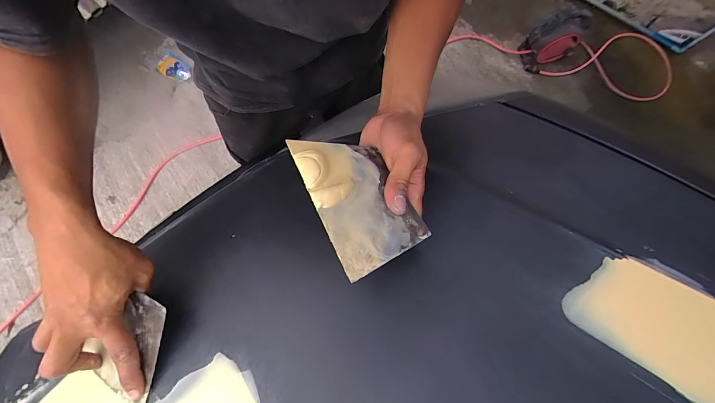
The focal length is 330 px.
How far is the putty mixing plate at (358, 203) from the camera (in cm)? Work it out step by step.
Edges: (287, 140), (367, 274)
True size ≈ 14.5 cm
Size in the image = √((367 − 287)² + (274 − 140)²) = 156 px
Depth = focal length × true size ÷ size in the image = 330 × 14.5 ÷ 156 = 30.7 cm
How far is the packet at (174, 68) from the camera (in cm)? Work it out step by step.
Edges: (160, 59), (189, 79)
True size ≈ 15.4 cm
Size in the image = √((189 − 160)² + (79 − 59)²) = 35 px
Depth = focal length × true size ÷ size in the image = 330 × 15.4 ÷ 35 = 145.2 cm
